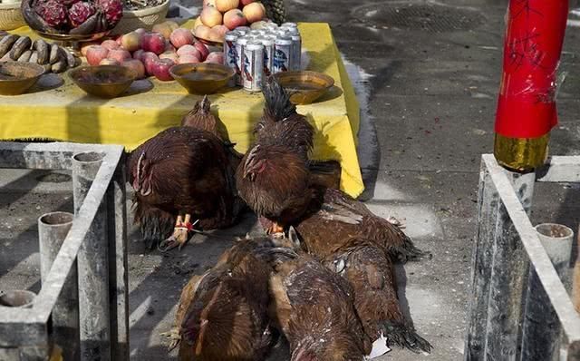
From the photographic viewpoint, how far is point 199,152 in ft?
18.8

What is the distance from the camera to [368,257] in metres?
5.04

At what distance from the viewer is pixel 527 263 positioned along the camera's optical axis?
3.31 meters

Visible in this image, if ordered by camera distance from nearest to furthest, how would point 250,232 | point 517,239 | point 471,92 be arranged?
point 517,239 < point 250,232 < point 471,92

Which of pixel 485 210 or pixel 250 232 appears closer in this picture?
pixel 485 210

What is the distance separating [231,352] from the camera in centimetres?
421

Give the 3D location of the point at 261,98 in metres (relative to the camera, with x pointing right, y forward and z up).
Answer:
(-0.20, 6.53, 0.58)

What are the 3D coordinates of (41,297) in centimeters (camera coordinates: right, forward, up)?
(-66, 242, -31)

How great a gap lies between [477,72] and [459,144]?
2247mm

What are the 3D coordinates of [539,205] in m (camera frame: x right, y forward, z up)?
(1.83, 6.70, -0.18)

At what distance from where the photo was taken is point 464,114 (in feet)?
28.0

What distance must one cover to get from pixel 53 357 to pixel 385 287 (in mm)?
2620

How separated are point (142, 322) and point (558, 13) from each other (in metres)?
2.96

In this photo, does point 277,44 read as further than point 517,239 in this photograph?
Yes

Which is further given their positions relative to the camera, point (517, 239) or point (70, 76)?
point (70, 76)

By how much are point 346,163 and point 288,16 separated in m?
5.58

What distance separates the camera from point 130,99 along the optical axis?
6430 mm

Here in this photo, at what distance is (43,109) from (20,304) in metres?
3.95

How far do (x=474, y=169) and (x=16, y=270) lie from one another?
12.0ft

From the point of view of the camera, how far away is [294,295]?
15.3 ft

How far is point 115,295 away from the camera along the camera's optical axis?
3.69 meters

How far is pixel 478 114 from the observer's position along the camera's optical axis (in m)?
8.55

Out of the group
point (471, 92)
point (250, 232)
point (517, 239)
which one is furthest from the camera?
point (471, 92)
